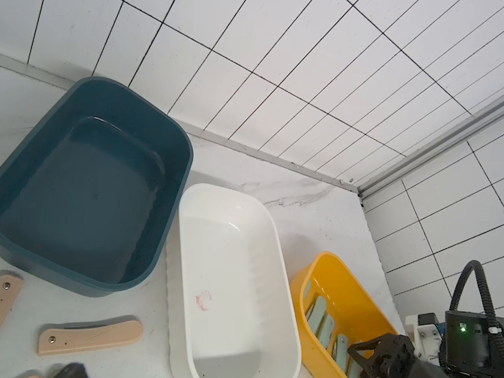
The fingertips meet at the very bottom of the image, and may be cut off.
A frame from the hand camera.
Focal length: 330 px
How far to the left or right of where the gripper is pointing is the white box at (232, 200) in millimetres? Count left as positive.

11

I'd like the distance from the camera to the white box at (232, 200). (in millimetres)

484

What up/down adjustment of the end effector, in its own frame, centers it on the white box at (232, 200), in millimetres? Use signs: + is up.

-143

